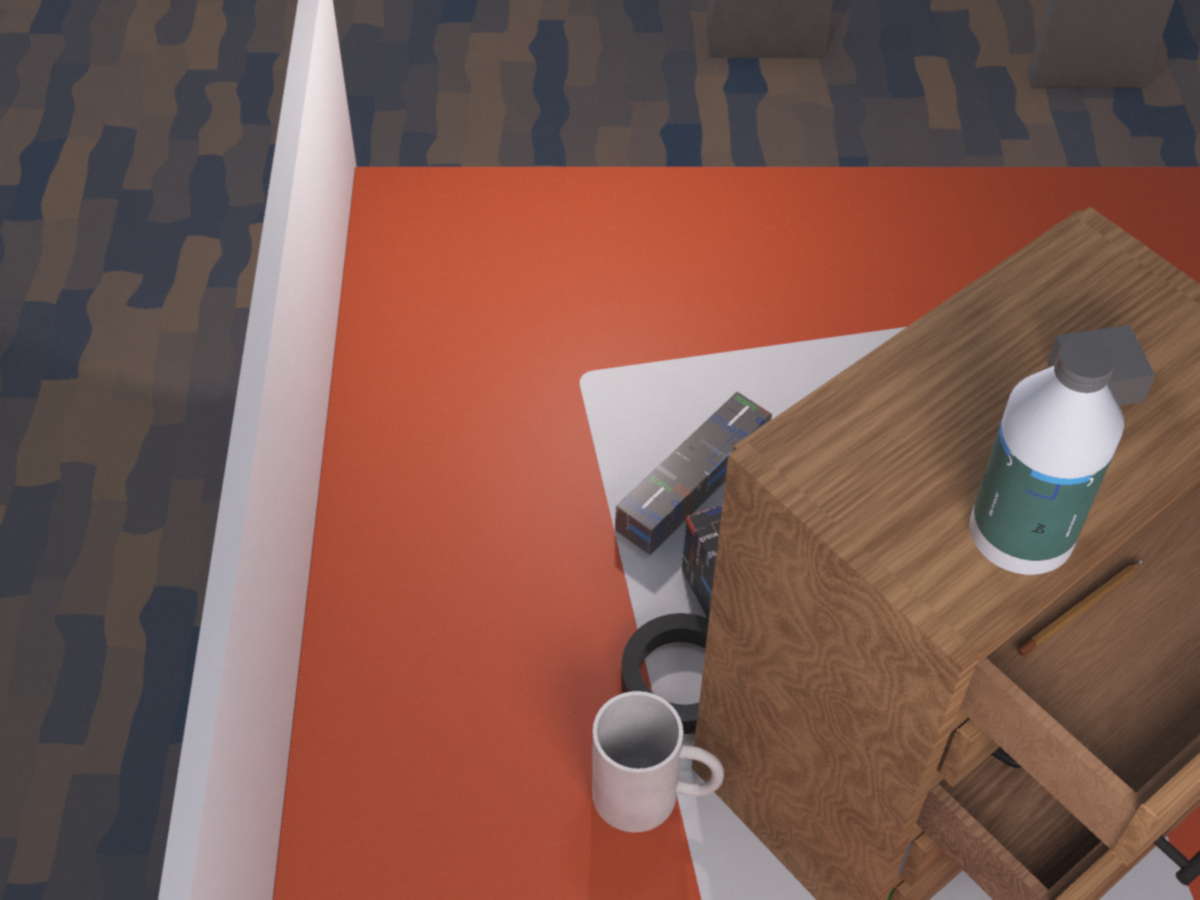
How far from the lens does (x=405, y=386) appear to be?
1.669 m

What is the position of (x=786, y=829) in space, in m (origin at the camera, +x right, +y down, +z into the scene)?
(0.148, 0.301, 1.319)

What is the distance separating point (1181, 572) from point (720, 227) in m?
0.810

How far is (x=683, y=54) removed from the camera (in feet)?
9.539

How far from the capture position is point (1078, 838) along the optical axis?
1.179 metres

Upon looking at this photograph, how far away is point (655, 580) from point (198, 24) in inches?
71.90

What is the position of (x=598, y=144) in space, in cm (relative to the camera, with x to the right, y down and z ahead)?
(-0.2, -50.8, 276.6)

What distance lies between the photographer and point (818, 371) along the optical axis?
5.530ft

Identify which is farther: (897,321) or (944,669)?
(897,321)

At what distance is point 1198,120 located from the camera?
2.817 metres

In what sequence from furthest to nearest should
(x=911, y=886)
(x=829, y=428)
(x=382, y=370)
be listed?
(x=382, y=370) → (x=911, y=886) → (x=829, y=428)

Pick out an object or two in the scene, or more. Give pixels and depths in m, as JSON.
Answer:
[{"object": "mug", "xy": [641, 745], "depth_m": 1.403}, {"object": "pencil", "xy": [1077, 609], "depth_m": 1.086}]

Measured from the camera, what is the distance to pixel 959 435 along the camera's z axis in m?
1.076

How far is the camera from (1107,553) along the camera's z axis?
103.2 centimetres

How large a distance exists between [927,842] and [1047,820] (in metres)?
0.086

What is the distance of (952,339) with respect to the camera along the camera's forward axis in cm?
112.6

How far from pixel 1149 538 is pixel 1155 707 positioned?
131mm
